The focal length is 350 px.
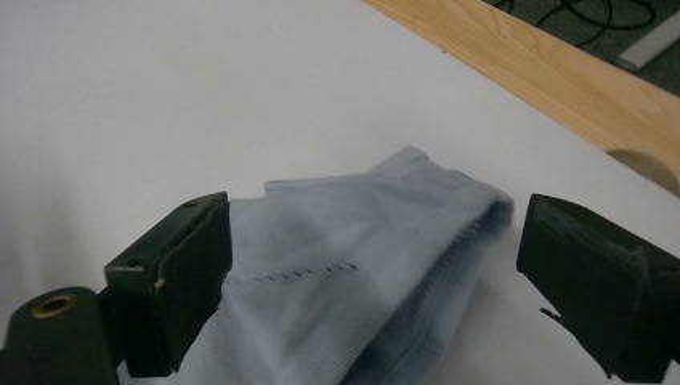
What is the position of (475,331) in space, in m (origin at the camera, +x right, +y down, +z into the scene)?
(0.067, 0.067, 0.169)

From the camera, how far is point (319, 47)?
0.28 m

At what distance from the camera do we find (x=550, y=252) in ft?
0.27

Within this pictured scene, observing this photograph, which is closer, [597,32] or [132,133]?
[132,133]

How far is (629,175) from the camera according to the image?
204 mm

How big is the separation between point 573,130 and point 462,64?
0.09 metres

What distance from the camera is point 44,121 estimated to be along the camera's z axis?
275 mm

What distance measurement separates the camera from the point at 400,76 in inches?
10.22

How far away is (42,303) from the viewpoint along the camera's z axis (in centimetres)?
6.1

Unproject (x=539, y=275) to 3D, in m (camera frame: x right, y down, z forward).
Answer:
(0.050, 0.020, 0.086)

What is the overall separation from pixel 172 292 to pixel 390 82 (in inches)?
8.93

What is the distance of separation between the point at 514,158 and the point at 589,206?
49mm

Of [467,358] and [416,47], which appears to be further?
[416,47]

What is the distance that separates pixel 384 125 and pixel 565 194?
0.12 m

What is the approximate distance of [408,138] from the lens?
9.06 inches

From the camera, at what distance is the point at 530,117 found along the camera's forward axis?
9.05 inches

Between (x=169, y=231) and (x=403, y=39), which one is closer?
(x=169, y=231)
